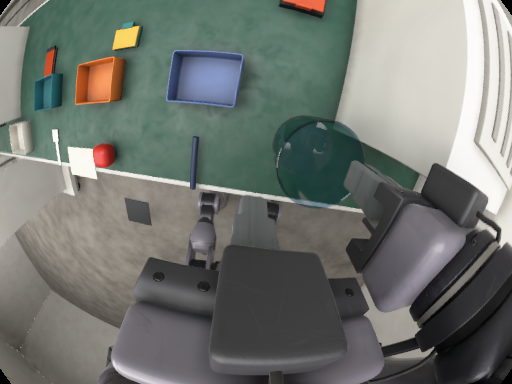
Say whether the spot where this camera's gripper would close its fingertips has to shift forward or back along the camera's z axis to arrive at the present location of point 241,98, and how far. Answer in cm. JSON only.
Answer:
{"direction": "forward", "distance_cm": 17.6}

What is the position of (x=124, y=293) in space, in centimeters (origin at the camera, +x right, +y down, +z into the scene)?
(-214.1, 165.3, 220.8)

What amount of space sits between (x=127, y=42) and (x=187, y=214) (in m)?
1.365

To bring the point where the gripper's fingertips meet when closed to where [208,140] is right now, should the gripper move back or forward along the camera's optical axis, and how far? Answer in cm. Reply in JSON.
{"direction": "forward", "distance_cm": 21.3}

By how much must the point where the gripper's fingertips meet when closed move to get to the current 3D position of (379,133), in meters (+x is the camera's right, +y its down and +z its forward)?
(0.174, -0.096, 0.053)

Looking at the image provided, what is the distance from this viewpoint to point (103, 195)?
54.19 inches

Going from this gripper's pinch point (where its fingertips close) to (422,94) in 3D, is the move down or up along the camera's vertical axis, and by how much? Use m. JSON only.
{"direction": "up", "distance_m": 0.122}

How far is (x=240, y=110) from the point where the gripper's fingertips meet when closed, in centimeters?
25.8

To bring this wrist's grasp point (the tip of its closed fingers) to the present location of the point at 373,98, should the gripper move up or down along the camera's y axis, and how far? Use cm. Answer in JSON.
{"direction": "up", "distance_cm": 15.7}

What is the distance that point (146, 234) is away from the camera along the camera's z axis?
158.3cm

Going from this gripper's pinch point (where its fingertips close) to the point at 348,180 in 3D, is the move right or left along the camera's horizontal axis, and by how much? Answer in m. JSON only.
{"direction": "right", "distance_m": 0.093}

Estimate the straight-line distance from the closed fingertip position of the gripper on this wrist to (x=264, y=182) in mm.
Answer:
264

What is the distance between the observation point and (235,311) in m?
0.035

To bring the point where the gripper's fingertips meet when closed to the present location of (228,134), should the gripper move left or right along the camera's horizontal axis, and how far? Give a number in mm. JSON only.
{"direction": "left", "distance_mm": 52}

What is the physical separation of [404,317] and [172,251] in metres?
2.561

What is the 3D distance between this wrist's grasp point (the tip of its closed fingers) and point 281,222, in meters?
1.402

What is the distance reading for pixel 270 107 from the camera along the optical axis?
0.343m

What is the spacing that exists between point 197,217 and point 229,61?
134.9 cm

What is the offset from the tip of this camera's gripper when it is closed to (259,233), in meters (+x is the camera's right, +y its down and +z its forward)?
(0.006, 0.010, -0.047)

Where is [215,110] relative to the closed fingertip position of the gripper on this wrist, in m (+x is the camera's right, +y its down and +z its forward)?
(-0.077, -0.177, 0.185)
